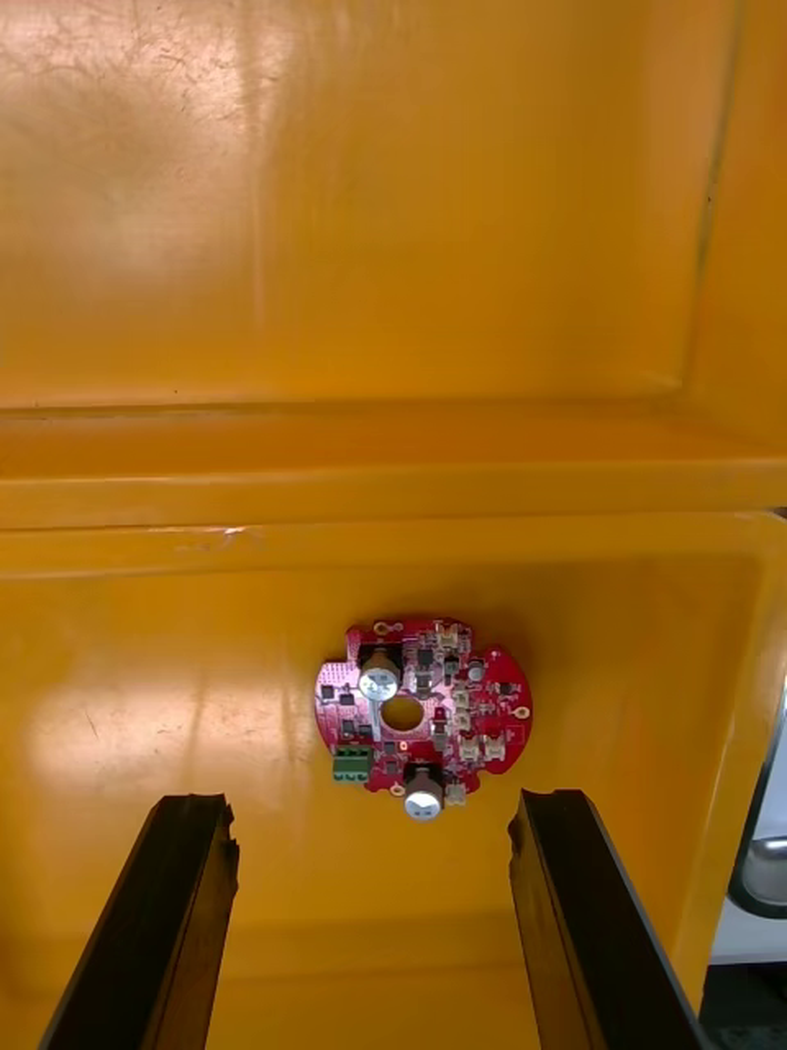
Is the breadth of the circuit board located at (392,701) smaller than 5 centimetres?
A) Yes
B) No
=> B)
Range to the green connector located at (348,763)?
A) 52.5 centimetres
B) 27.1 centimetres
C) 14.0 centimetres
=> B)
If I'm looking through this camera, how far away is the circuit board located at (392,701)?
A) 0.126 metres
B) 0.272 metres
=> B)
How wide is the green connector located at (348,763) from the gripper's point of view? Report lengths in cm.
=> 1.6 centimetres
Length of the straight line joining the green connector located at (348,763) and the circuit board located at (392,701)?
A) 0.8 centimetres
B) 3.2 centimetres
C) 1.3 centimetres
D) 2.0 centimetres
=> B)
